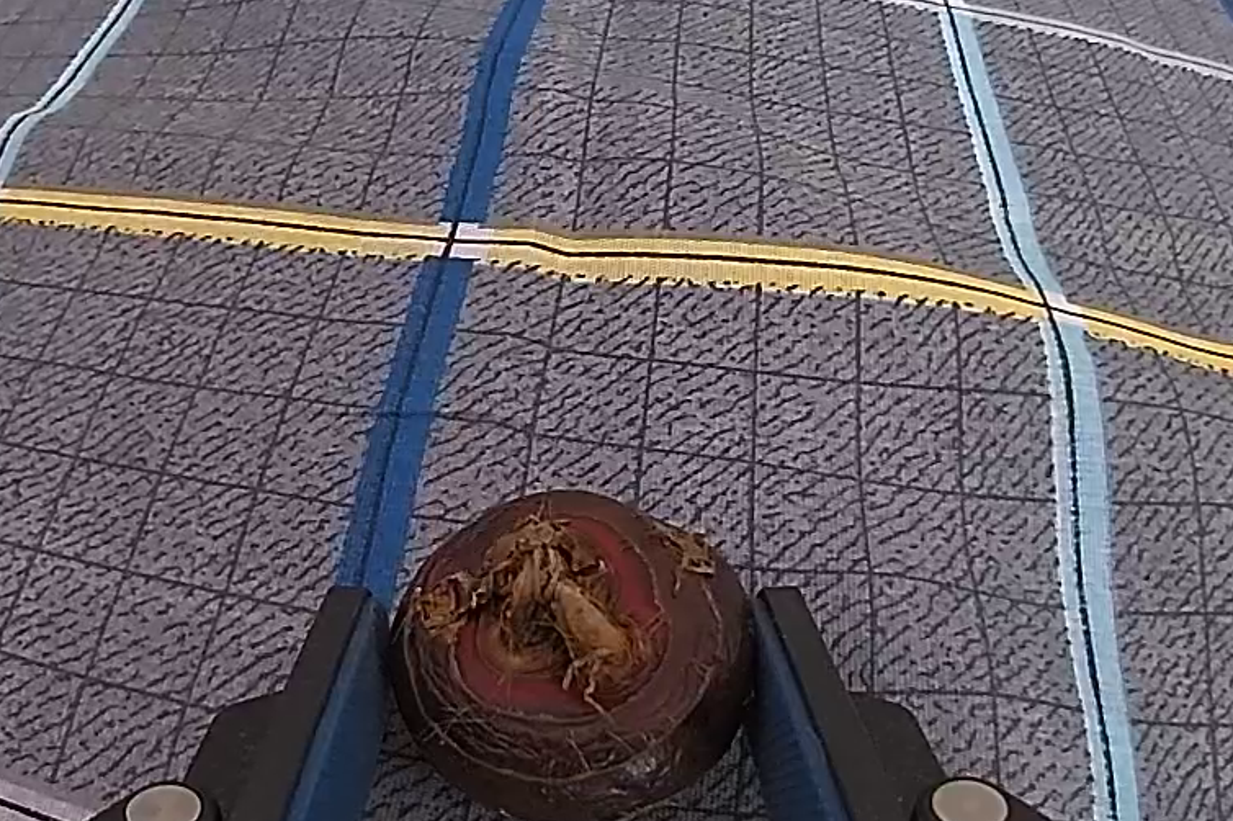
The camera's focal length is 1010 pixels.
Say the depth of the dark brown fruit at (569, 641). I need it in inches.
4.0
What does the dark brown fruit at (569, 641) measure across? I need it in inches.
1.5
